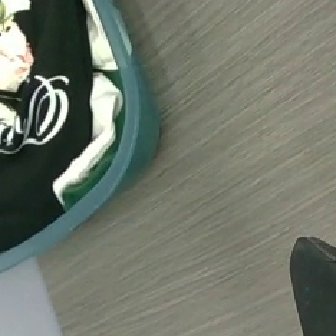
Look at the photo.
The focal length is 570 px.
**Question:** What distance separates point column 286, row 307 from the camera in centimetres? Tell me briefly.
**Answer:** About 38.5 cm.

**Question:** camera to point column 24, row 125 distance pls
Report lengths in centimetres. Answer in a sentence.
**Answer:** The depth is 42.4 cm.

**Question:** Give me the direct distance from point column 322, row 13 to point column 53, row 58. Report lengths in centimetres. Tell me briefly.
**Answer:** Estimated: 18.8 cm.

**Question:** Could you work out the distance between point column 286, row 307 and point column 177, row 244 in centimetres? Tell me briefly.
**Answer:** 9.7 cm or so.

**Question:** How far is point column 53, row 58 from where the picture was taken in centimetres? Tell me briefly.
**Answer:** Depth: 40.3 cm.

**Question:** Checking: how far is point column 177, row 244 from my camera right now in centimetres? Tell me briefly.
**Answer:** Depth: 43.7 cm.

